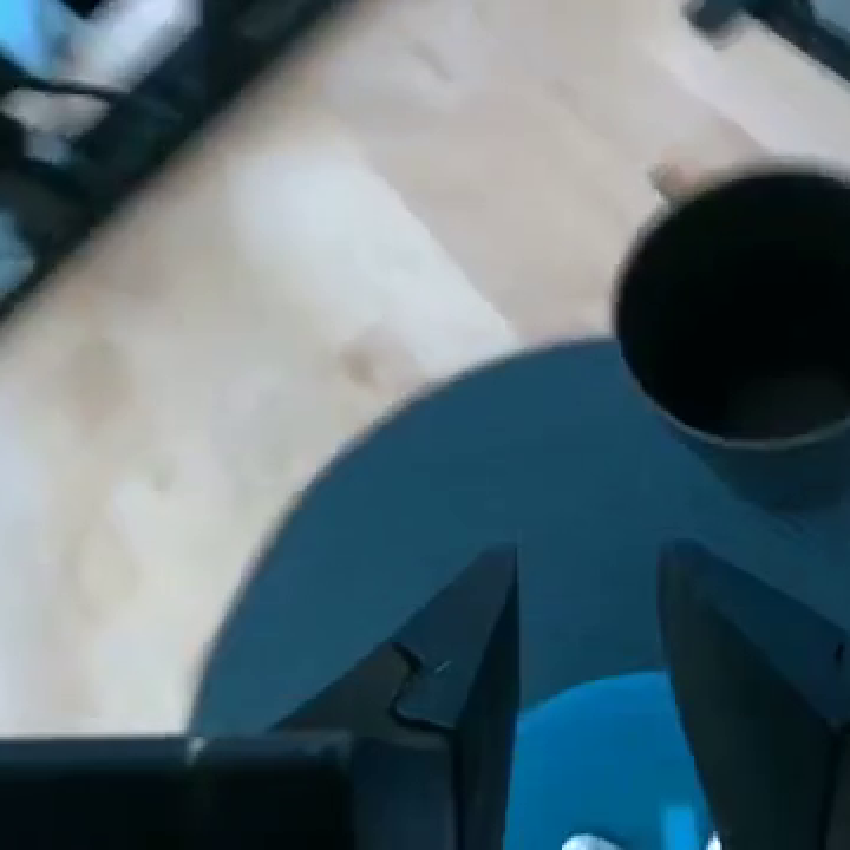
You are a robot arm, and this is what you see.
distance, fingertips to the cup at pixel (770, 319)	19.2 cm
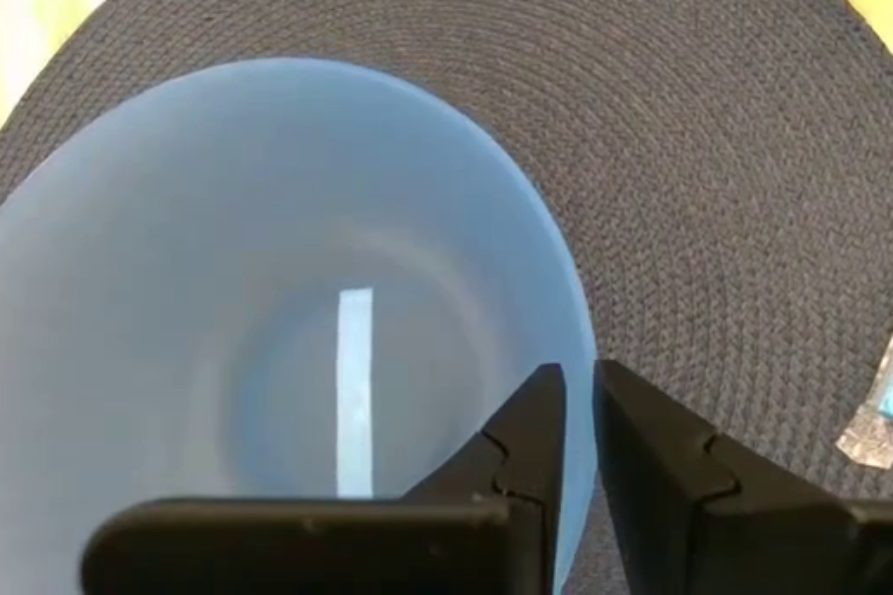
distance, fingertips to the pale strip at pixel (355, 388)	9.8 cm
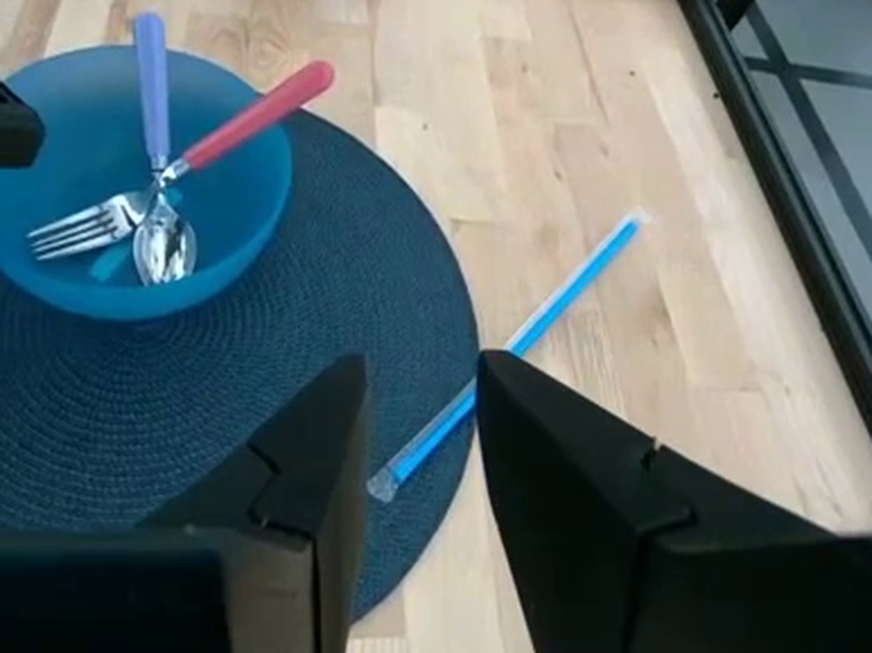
distance, fingertips to the bowl at pixel (188, 184)	35.4 cm
